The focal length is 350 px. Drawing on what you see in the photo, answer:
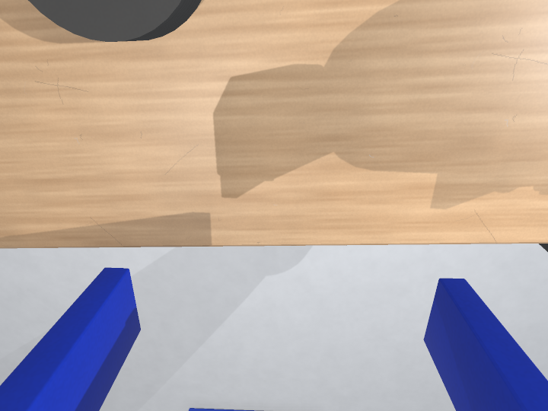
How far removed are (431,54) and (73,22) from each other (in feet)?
0.382

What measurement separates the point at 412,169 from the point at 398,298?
1125 millimetres

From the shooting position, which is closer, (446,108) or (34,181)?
(446,108)

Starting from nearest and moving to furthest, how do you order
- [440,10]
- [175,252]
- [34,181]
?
[440,10] → [34,181] → [175,252]

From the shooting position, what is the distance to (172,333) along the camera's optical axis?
1.313 m

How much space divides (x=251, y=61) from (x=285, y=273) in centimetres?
106.2

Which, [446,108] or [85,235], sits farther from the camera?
[85,235]

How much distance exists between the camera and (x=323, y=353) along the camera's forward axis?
129.4cm

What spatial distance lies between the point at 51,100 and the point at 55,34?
0.025 metres

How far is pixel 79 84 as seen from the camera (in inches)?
5.34

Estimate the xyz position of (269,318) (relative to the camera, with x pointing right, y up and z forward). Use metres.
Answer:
(-0.017, -0.398, 1.242)

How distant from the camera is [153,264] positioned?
1.180m

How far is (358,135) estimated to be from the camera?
13.6cm

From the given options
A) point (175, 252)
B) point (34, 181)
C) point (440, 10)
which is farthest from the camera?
point (175, 252)

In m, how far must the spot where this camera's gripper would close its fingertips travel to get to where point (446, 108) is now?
0.094

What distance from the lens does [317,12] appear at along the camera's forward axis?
0.119 m

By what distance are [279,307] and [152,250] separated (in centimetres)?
46.7

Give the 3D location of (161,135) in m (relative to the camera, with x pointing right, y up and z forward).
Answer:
(-0.045, 0.028, 0.142)

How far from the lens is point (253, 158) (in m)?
0.143

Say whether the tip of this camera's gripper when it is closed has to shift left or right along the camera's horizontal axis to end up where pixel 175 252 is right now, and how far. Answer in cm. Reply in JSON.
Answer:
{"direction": "left", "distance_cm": 32.3}

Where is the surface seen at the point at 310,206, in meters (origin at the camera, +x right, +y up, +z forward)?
(0.016, 0.000, 0.150)

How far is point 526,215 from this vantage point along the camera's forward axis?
0.144 metres

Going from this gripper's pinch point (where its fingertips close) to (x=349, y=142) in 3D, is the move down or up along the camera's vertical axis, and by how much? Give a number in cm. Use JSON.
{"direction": "up", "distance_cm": 5.1}

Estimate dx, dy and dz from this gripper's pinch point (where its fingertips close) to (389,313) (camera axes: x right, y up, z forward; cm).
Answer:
(38.7, -33.9, 109.5)

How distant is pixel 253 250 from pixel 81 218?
0.969 meters

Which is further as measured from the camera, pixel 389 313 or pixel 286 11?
pixel 389 313

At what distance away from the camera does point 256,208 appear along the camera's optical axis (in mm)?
153
